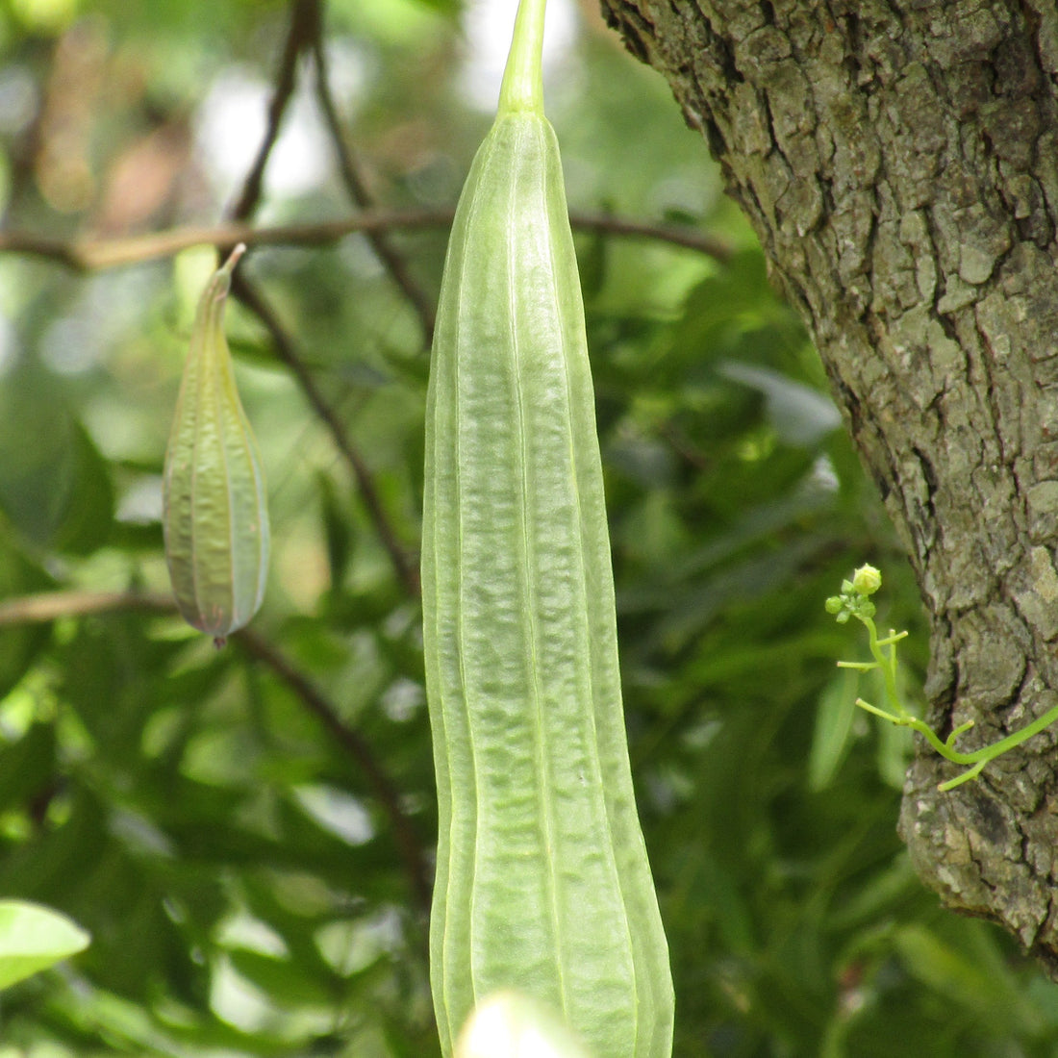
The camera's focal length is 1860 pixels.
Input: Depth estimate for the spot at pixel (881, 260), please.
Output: Around 61.7 centimeters.
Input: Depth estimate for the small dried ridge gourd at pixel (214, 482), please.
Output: Around 66.8 centimeters.
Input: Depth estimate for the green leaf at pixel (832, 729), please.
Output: Around 78.7 centimeters.
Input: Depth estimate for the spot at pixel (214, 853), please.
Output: Around 96.4 centimeters.
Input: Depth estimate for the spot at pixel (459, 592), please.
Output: Around 60.8 centimeters.
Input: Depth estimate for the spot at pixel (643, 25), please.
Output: Around 62.9 centimeters.
